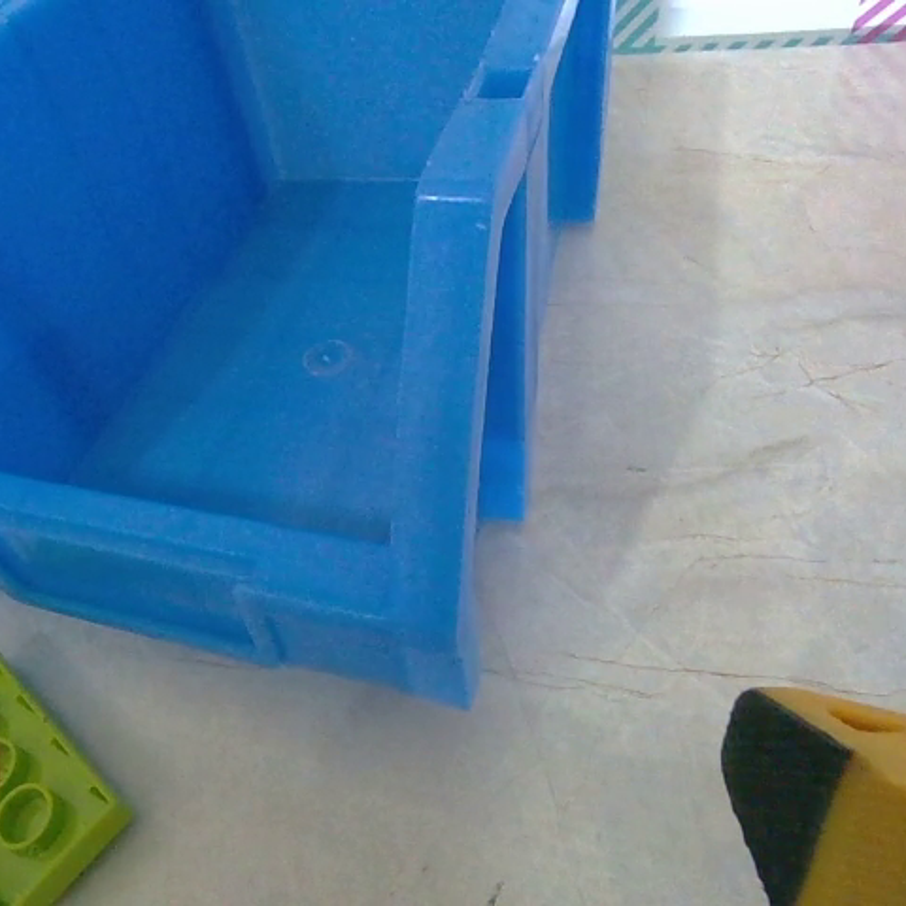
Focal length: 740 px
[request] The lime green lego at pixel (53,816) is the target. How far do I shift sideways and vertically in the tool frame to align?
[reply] Left: 0.064 m, then down: 0.065 m.
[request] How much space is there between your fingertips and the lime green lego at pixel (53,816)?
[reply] 0.099 m.
